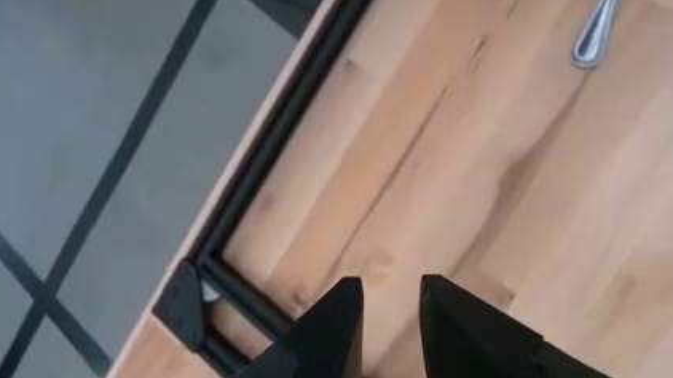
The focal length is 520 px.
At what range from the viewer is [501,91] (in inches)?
15.43

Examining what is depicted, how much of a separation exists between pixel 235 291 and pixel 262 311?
32 mm

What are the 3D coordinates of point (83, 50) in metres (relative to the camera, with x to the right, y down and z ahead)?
(-0.847, -0.464, 1.759)

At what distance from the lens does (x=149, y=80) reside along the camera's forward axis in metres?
1.614

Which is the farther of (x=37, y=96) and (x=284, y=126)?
(x=37, y=96)

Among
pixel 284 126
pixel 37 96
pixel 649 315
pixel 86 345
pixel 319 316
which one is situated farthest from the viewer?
pixel 37 96

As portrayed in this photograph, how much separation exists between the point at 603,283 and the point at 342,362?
339mm

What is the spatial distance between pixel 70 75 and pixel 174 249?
0.762m

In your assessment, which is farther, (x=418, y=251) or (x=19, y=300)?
(x=19, y=300)

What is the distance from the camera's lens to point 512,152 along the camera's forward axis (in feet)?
1.257

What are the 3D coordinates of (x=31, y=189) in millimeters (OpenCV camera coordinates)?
(-1055, 1, 1793)

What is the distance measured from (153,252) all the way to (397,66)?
1271mm

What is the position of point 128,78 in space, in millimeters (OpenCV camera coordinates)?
(-656, -346, 1652)

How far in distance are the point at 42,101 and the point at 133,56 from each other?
0.432 meters

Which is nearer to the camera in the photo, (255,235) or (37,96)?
(255,235)

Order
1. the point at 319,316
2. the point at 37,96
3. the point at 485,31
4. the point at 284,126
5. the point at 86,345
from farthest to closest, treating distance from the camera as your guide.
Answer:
the point at 37,96
the point at 86,345
the point at 284,126
the point at 485,31
the point at 319,316

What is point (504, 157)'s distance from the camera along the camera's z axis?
38.5 centimetres

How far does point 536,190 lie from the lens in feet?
1.224

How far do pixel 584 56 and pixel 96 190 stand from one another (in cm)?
159.7

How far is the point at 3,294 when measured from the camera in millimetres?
1792

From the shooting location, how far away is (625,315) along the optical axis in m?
0.340

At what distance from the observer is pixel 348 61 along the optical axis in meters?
0.448

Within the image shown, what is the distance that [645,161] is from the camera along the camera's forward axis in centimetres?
34.7
